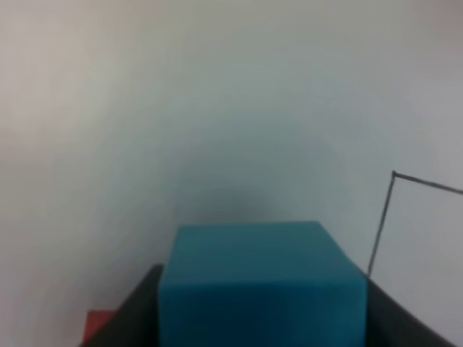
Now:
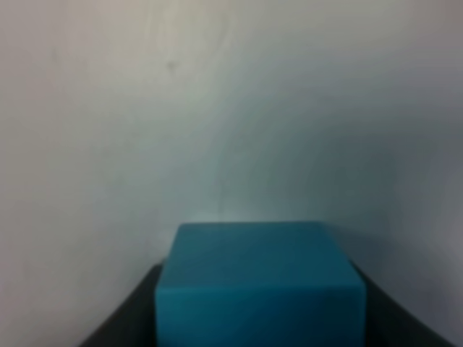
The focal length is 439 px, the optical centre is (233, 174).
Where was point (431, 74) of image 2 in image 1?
[272, 141]
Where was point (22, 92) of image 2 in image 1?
[89, 125]
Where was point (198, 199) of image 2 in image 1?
[166, 186]
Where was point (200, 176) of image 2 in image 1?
[168, 175]
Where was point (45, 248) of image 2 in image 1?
[85, 203]
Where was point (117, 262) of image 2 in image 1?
[121, 214]
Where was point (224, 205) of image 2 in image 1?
[178, 190]
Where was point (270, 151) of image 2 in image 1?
[202, 167]
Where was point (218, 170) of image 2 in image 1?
[177, 173]
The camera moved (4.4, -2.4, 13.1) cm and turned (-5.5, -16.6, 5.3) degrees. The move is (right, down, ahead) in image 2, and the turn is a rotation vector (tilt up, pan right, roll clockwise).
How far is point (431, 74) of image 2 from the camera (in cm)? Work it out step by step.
Same point in image 1: (272, 141)
Lens distortion: small
Corrected for the turn = (272, 141) rotated by (5.5, 16.6, -5.3) degrees = (403, 84)
Parallax in x = 403 - 431 = -28 px
Pixels from centre = 403 - 233 = 170 px
Depth = (focal length * move right - pixels from centre * move ahead) / parallax = (439 * 4.4 - 170 * 13.1) / (-28) = (1931.6 - 2227) / (-28) = -295.4 / (-28) = 10.5 cm
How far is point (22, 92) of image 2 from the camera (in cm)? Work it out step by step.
Same point in image 1: (89, 125)
Lens distortion: small
Corrected for the turn = (89, 125) rotated by (5.5, 16.6, -5.3) degrees = (214, 93)
Parallax in x = 214 - 22 = 192 px
Pixels from centre = 214 - 233 = -19 px
Depth = (focal length * move right - pixels from centre * move ahead) / parallax = (439 * 4.4 - (-19) * 13.1) / 192 = (1931.6 - (-248.9)) / 192 = 2180.5 / 192 = 11.4 cm
